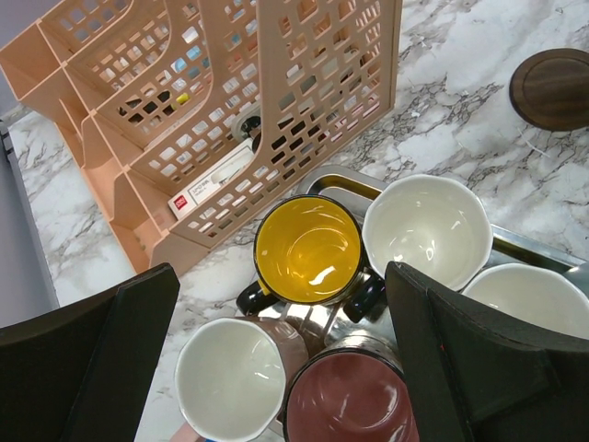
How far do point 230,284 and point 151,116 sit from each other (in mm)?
213

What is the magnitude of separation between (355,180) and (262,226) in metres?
0.122

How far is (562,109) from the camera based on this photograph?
1.136 ft

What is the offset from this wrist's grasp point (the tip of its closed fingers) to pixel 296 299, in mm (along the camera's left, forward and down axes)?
(-6, 132, 39)

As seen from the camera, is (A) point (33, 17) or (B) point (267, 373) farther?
(A) point (33, 17)

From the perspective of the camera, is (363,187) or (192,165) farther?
(192,165)

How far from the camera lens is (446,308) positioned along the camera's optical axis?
0.093 metres

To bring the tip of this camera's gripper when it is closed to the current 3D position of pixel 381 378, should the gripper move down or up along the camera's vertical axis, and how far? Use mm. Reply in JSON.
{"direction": "down", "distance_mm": 89}

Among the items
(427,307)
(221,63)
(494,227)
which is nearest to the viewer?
(427,307)

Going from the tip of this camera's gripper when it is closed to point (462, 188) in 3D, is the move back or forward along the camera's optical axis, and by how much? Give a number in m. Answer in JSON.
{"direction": "forward", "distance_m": 0.091}

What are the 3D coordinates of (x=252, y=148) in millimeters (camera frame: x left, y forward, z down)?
(44, 353, -75)

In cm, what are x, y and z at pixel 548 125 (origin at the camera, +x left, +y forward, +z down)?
(-24.3, 34.5, -9.7)

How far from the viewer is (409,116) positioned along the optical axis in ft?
1.257

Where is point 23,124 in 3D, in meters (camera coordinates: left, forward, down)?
(0.386, 0.502, -0.142)

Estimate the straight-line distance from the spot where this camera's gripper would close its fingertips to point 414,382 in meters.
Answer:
0.065

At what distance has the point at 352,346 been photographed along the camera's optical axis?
0.232 meters

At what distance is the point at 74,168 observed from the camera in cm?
46.4

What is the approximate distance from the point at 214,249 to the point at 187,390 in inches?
6.46

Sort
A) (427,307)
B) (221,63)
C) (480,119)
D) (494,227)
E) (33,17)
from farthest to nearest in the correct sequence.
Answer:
(33,17)
(480,119)
(494,227)
(221,63)
(427,307)

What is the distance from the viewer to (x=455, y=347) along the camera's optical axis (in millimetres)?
86

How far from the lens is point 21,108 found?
519mm

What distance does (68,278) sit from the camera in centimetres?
42.7

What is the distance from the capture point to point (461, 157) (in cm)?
36.2

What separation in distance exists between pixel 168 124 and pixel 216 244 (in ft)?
0.541

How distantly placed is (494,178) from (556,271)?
10.0 centimetres

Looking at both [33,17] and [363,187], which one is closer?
[363,187]

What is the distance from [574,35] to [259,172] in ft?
1.152
